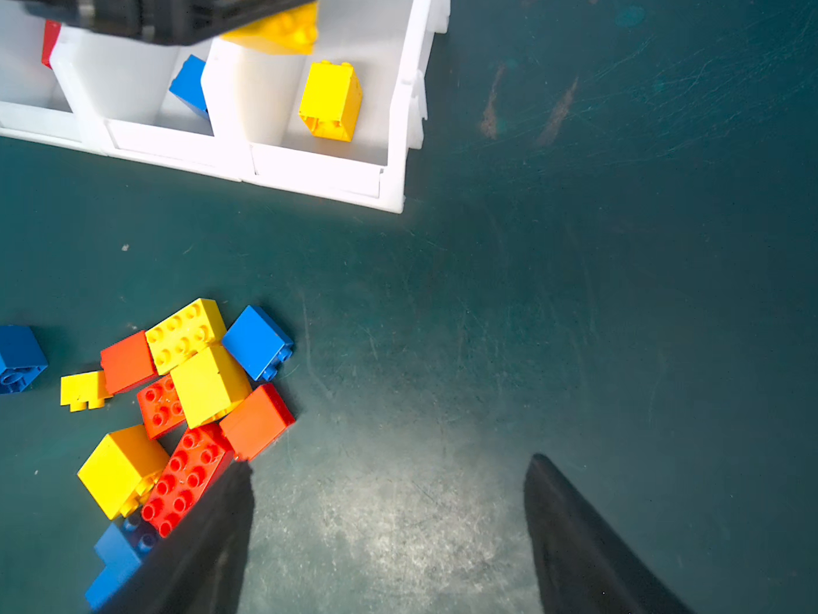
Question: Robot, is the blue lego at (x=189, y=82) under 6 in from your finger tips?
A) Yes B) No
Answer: B

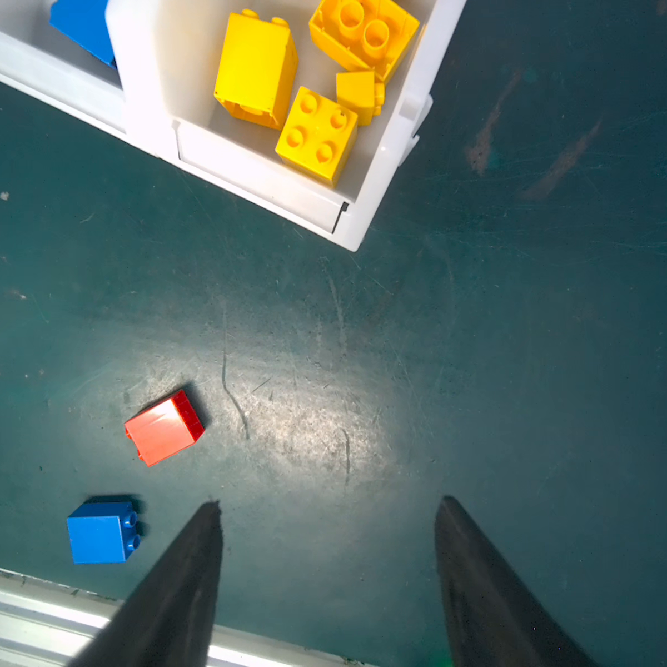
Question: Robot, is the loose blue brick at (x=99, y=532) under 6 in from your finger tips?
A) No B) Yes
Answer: A

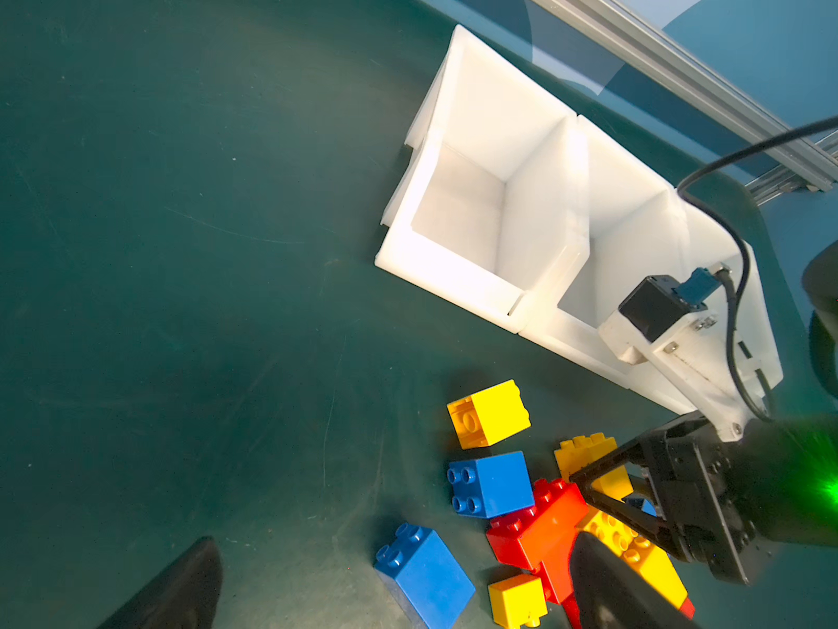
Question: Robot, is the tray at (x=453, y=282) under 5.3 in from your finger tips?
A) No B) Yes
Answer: A

